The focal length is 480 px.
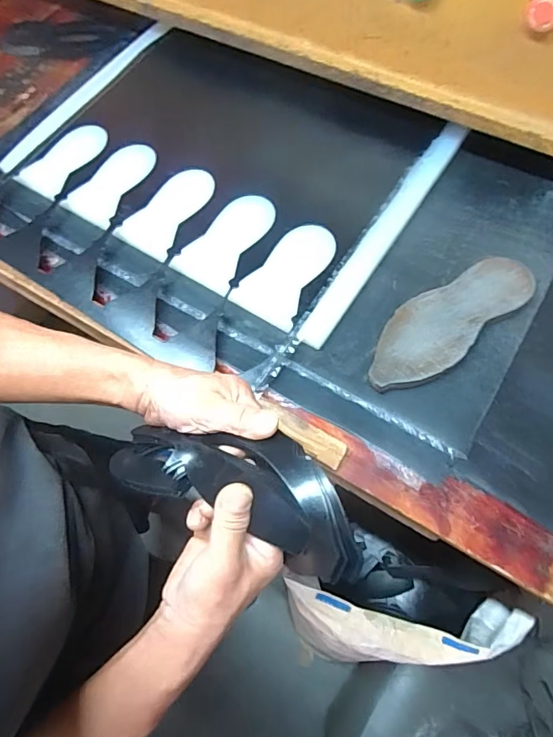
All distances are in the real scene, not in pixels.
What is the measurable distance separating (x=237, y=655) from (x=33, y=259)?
108.5cm

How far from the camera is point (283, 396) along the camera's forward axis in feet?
1.934

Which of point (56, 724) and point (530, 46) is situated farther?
point (530, 46)

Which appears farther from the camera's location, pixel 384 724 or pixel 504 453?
pixel 384 724

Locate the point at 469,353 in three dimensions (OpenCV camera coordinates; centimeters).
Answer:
(24.0, -1.9, 59.2)

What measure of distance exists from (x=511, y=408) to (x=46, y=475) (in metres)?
0.507

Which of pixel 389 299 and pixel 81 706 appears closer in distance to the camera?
pixel 81 706

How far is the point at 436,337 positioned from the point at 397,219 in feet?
0.636

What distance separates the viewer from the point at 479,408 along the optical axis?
0.574 m

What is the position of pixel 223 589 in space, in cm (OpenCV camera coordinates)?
(-3.9, 16.1, 34.7)

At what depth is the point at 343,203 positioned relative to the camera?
26.75 inches

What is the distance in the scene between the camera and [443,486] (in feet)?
1.778

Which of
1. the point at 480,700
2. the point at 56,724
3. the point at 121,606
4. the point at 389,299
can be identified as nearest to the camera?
the point at 56,724

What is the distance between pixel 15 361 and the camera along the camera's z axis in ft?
1.266

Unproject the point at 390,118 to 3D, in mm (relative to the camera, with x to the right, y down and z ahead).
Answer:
(168, -368, 700)

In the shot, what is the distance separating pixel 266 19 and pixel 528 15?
0.369 metres

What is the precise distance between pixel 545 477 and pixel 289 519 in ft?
1.132

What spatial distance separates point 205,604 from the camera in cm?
34.9

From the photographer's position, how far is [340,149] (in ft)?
2.372

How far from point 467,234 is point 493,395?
242 millimetres

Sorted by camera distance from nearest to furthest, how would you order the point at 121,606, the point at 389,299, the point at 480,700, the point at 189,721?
1. the point at 121,606
2. the point at 389,299
3. the point at 480,700
4. the point at 189,721

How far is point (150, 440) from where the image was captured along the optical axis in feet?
1.424

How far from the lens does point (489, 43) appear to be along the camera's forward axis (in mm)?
574
